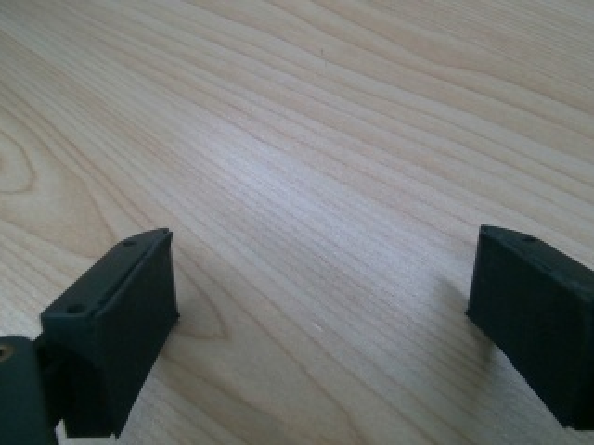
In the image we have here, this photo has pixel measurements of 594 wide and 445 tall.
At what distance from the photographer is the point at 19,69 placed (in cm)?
14.7

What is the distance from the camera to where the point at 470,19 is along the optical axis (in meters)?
0.165

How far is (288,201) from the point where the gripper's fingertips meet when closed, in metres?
0.018

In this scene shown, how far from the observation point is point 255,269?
0.361ft

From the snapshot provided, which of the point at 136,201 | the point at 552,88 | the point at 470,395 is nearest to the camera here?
the point at 470,395

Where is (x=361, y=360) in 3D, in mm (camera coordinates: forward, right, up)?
(99, 16, -34)

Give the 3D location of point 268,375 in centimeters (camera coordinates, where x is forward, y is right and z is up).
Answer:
(9.7, -0.7, -3.7)

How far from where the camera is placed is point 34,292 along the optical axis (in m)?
0.106

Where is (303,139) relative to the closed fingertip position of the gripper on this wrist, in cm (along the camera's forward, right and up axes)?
(2.0, -0.5, 3.4)

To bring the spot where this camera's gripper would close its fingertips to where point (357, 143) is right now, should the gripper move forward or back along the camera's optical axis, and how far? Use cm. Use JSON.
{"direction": "forward", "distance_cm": 2.0}

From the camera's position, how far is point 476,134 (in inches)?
5.31

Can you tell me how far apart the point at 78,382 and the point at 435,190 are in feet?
0.342

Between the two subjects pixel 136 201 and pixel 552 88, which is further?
pixel 552 88

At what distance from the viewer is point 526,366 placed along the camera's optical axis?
7.3cm

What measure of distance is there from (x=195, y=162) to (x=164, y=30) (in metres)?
0.069

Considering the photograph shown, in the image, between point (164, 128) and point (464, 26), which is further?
point (464, 26)

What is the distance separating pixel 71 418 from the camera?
0.062 m

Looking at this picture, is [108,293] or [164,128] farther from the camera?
[164,128]

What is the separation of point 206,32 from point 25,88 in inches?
2.74

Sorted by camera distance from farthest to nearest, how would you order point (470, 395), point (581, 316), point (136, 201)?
point (136, 201), point (470, 395), point (581, 316)

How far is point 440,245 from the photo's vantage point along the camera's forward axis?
0.115 meters

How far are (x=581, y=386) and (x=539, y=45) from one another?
0.143m

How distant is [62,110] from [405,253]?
4.86 inches

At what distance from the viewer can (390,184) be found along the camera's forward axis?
12.5 centimetres

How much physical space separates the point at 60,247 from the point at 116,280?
0.058 metres

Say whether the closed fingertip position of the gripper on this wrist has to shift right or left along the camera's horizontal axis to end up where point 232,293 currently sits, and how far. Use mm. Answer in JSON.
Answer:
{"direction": "left", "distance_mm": 24}

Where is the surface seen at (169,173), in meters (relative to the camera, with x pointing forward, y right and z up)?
(0.125, -0.040, 0.015)
